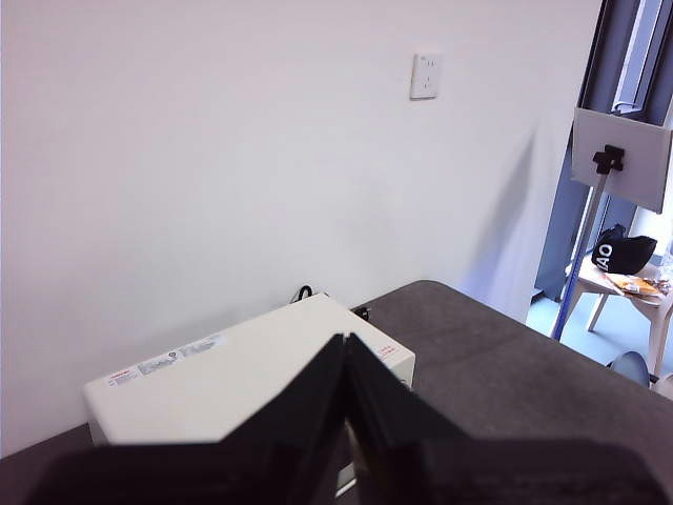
Query: Which is at a greater distance from the camera, the spot at pixel [398, 273] or the spot at pixel [569, 376]?
Result: The spot at pixel [398, 273]
Query: Along the viewing direction, how far away is the spot at pixel [307, 119] in centimeters?
Result: Around 83.0 centimeters
Query: How far would I have to move to get from the spot at pixel [189, 261] to the spot at pixel [342, 356] in a straight line in centimeters?
Result: Around 71.4 centimeters
